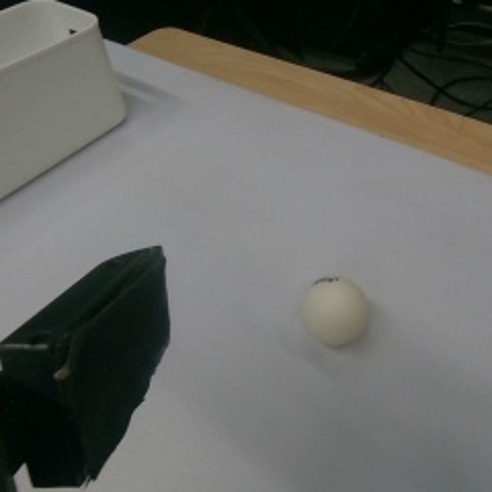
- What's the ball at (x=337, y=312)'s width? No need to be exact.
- 4 centimetres
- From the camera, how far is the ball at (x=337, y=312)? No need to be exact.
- 25 centimetres
